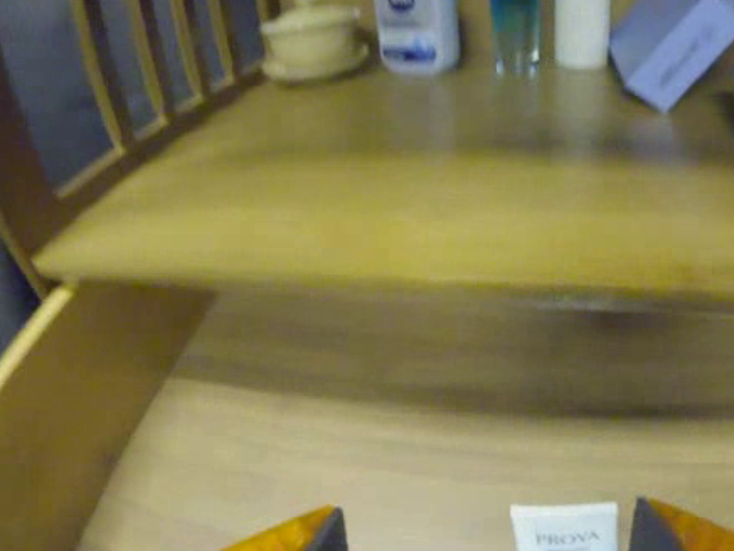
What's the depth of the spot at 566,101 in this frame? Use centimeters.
33.6 cm.

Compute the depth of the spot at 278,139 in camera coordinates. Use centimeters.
34.0 cm.

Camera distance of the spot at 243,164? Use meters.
0.315 m.

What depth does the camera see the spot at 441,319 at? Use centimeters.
34.1 cm.

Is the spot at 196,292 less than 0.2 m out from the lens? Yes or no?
No.

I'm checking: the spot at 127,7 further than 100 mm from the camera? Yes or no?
Yes.

